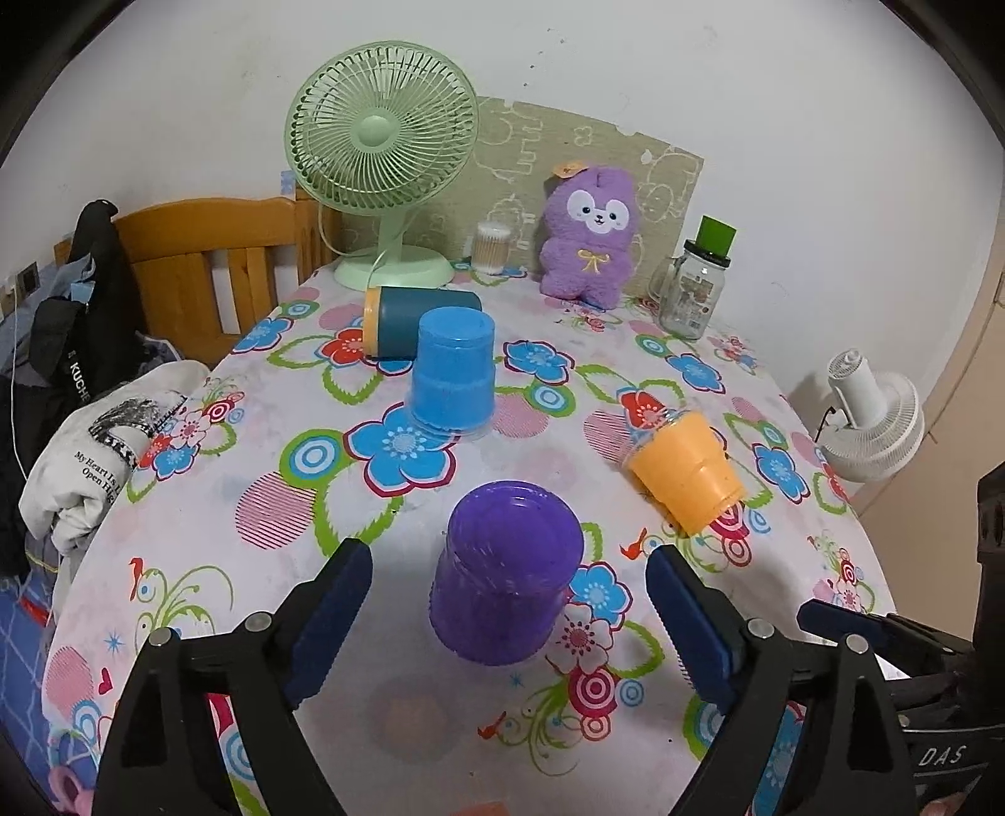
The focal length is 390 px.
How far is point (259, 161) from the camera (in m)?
0.435
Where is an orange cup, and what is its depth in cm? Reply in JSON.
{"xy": [682, 466], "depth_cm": 23.7}
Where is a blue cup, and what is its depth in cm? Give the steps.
Location: (451, 398)
Endpoints: (449, 433), (459, 307)
Size in pixels = sqrt((459 - 449)**2 + (433 - 307)**2) = 126 px
Real size ~ 9.3 cm
Depth = focal length * real size / size in pixels = 390 * 9.3 / 126 = 28.8 cm
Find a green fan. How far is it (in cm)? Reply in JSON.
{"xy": [382, 128], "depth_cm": 28.2}
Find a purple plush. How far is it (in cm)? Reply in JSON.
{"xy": [591, 213], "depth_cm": 46.7}
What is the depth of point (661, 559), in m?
0.104
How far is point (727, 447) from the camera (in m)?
0.345
